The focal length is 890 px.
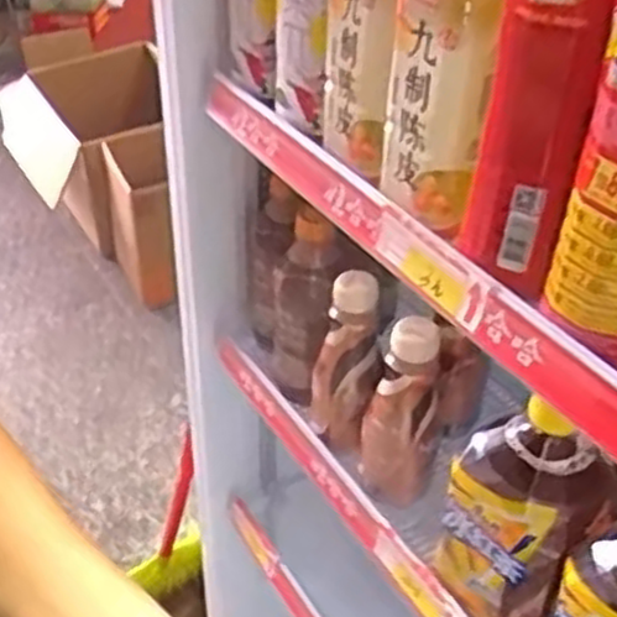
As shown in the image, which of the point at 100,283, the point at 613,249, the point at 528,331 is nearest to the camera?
the point at 613,249

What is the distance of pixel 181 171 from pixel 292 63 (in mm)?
213

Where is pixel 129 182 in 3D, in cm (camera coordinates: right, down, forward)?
(-46.6, -32.6, 226.9)

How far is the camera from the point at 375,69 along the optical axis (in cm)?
52.7

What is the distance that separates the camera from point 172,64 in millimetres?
716

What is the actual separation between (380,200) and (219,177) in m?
0.284

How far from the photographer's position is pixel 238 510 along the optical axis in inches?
40.48

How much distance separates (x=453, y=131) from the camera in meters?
0.500

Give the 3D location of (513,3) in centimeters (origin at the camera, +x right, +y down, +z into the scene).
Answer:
(9.0, -13.6, 42.3)

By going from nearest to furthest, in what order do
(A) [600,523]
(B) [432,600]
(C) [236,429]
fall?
(A) [600,523] → (B) [432,600] → (C) [236,429]

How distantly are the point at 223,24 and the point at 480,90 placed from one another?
26.7 cm

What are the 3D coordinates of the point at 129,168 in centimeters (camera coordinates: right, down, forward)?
(-47.2, -36.5, 229.6)

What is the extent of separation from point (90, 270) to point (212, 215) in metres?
1.905

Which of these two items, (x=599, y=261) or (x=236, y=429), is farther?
(x=236, y=429)

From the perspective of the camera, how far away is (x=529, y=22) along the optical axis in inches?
16.58

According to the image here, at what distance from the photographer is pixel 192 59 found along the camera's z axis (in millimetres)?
707

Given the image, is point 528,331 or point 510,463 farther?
point 510,463

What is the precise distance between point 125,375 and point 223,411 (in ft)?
4.367

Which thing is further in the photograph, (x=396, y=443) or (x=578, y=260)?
(x=396, y=443)

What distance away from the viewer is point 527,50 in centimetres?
43.6

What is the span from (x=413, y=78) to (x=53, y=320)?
2117 mm

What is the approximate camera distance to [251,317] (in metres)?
0.859

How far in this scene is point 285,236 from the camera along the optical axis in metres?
0.760
